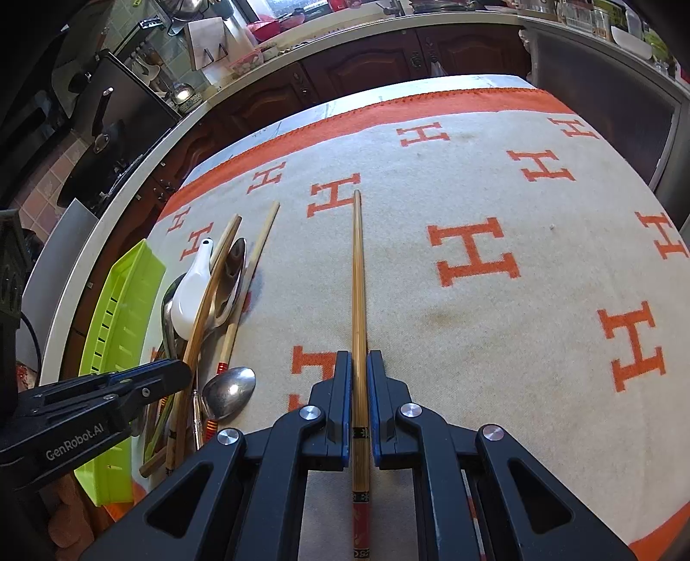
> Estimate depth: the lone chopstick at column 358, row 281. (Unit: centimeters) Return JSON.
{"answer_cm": 15.3}
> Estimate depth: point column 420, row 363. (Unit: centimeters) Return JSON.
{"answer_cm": 12.3}
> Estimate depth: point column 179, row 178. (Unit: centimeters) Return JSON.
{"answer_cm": 55.8}
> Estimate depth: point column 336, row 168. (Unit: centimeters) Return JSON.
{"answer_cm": 22.8}
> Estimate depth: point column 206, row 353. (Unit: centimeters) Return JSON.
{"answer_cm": 17.2}
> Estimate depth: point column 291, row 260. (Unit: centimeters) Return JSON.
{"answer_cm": 18.7}
